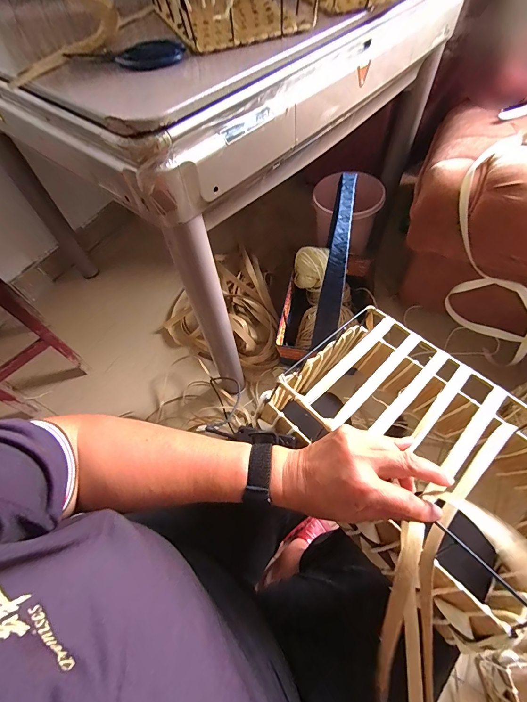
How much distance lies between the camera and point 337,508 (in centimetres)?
26.8

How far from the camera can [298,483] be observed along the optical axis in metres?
0.286

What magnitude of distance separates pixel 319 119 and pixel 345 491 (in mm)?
594

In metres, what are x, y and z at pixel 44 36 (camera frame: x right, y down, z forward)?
(-0.510, -0.730, 0.734)

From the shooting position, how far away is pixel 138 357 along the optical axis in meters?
1.135

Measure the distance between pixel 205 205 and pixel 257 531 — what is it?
476 millimetres

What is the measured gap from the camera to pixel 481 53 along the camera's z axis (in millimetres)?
1004

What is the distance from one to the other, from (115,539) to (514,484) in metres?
0.498

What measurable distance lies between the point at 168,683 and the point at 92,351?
1171mm

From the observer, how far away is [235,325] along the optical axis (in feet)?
3.284

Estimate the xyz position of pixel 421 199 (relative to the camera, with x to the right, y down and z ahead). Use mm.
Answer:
(397, -381, 793)

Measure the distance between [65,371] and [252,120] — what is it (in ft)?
3.406

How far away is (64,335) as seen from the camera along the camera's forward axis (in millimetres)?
1240

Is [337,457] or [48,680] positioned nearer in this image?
[48,680]

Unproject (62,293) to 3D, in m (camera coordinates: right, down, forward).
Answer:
(-0.850, -0.243, 1.340)

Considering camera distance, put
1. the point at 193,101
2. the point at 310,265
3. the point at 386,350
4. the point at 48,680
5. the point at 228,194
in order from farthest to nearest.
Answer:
the point at 310,265 > the point at 386,350 > the point at 228,194 > the point at 193,101 > the point at 48,680

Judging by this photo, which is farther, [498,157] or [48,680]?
[498,157]

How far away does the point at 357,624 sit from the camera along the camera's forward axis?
36.4 centimetres

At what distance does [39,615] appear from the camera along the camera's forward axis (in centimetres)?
18.1

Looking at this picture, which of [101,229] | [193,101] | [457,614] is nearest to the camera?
[457,614]

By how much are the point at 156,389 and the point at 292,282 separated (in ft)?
1.929

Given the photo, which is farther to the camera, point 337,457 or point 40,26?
point 40,26

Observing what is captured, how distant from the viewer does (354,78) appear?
56.6 centimetres
